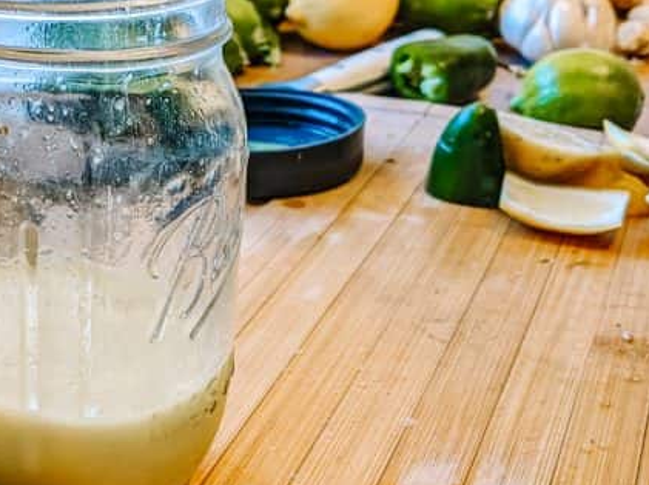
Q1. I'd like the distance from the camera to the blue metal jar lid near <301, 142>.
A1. 73.6 cm

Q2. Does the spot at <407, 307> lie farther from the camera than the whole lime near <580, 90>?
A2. nope

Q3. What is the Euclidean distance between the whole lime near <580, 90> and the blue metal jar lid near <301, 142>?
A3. 14.0 cm

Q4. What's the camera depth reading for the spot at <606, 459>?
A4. 54.2 cm

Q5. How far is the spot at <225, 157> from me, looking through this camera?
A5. 50.3 cm

